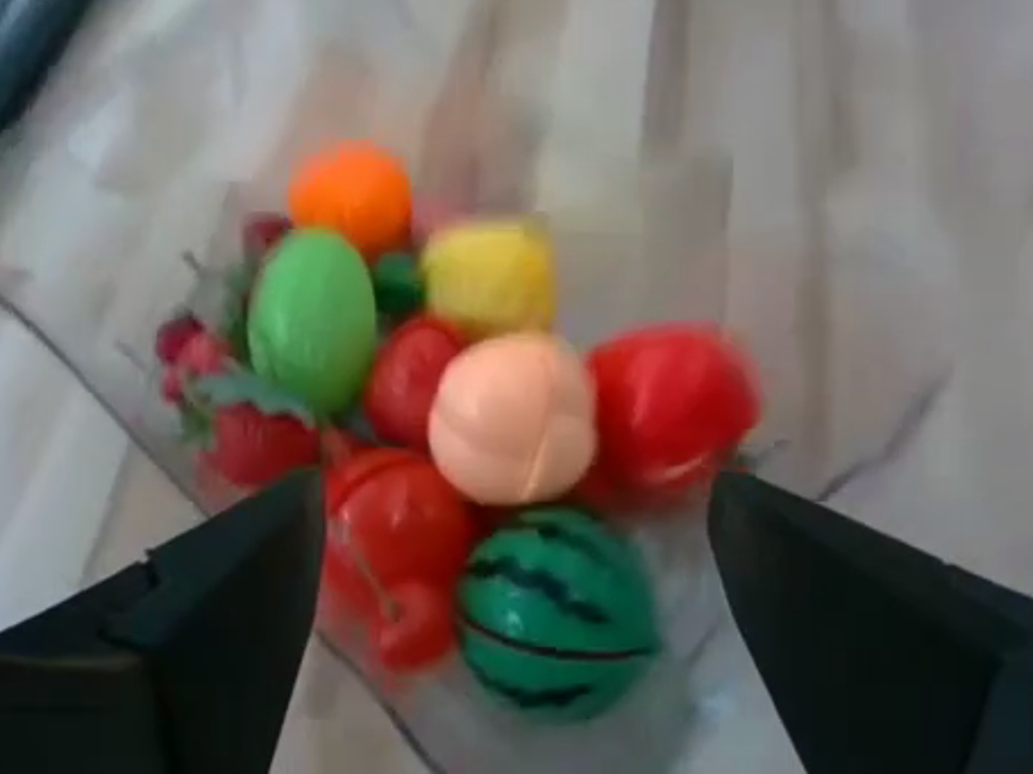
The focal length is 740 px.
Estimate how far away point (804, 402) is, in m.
0.284
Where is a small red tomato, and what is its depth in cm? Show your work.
Position in the image: (677, 411)
Edges: (670, 325), (680, 486)
Span in pixels = sqrt((680 - 670)^2 + (486 - 325)^2) = 161 px
Physical span: about 5.3 cm
Depth = focal length * physical span / span in pixels = 740 * 5.3 / 161 = 24.4 cm
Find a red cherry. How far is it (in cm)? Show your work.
Position in the image: (414, 629)
Edges: (414, 582), (414, 670)
Span in pixels = 670 - 582 = 88 px
Physical span: about 2.5 cm
Depth = focal length * physical span / span in pixels = 740 * 2.5 / 88 = 21.0 cm
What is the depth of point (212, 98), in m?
0.382
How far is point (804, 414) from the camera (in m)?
0.282
